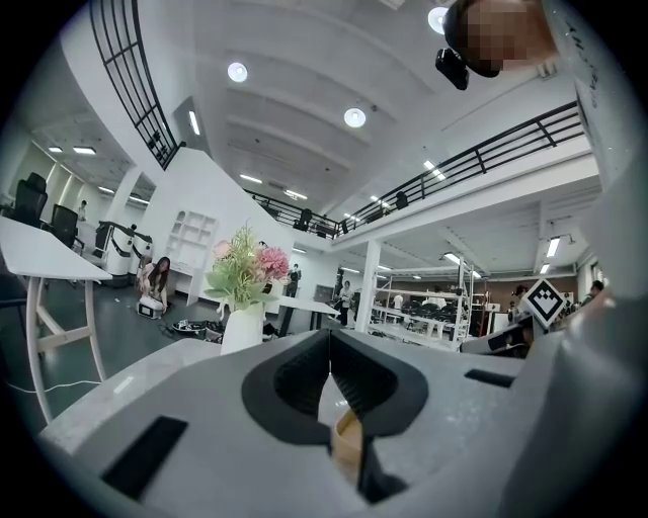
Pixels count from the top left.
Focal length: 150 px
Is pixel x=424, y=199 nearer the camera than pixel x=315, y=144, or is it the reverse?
Pixel x=424, y=199

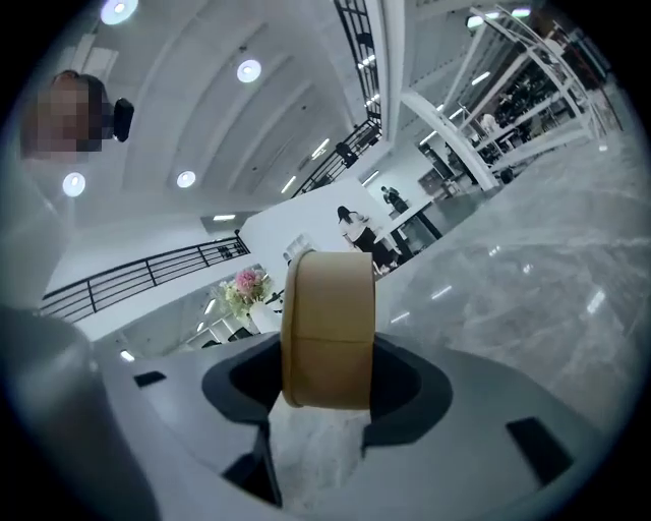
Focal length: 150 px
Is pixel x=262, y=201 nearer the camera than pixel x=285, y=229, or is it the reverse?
Pixel x=285, y=229

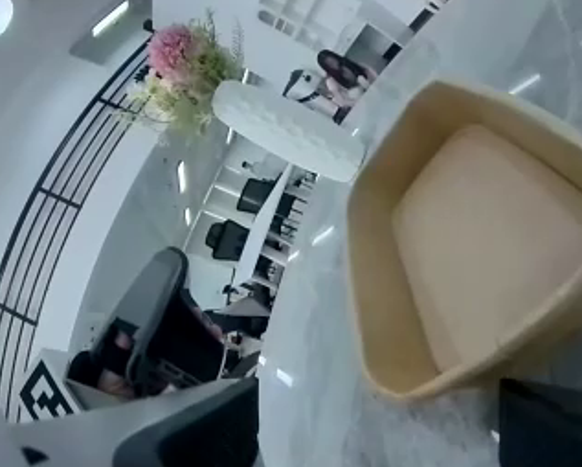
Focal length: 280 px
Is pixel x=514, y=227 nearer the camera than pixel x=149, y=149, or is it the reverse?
Pixel x=514, y=227

